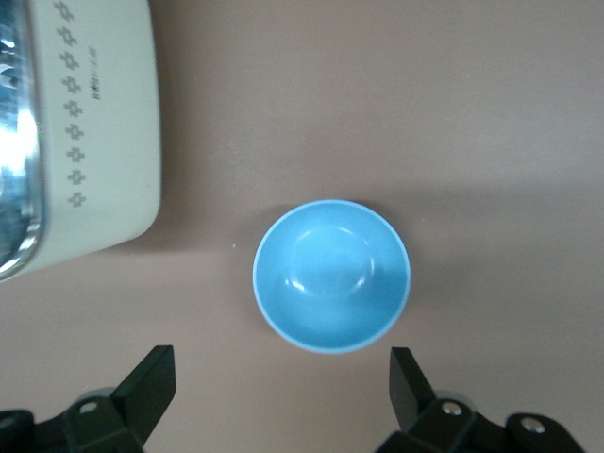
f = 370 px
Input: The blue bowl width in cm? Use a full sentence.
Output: The width of the blue bowl is 13.6 cm.
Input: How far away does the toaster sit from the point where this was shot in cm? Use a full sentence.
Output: Along the camera's viewing axis, the toaster is 21.5 cm out.
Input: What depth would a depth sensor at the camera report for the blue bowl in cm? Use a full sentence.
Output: Relative to the camera, the blue bowl sits at a depth of 35.3 cm.
